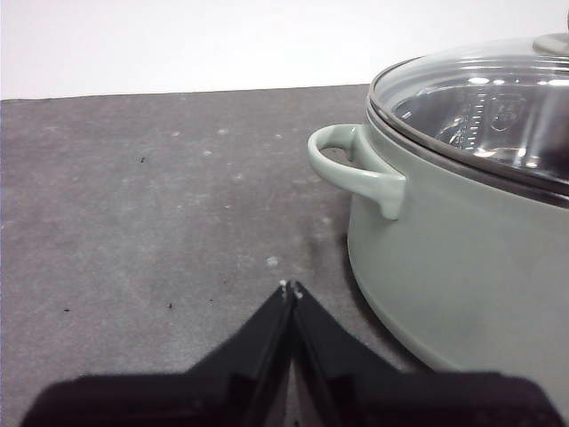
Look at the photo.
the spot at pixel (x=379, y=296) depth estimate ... 24 centimetres
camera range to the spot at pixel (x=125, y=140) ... 54 centimetres
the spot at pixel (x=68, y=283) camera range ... 31 centimetres
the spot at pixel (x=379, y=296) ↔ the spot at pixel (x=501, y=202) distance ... 11 centimetres
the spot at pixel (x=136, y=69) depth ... 70 centimetres
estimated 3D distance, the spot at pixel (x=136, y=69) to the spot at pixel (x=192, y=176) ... 36 centimetres
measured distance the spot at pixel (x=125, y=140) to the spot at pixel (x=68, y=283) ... 28 centimetres
